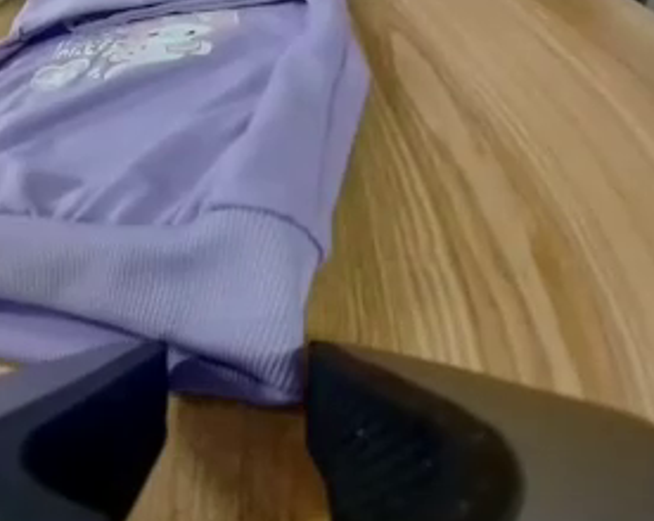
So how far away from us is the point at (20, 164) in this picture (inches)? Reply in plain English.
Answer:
Somewhere near 5.6 in.
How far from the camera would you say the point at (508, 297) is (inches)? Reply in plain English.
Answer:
5.5 in from the camera.
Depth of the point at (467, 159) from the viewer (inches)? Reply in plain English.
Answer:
About 6.9 in.
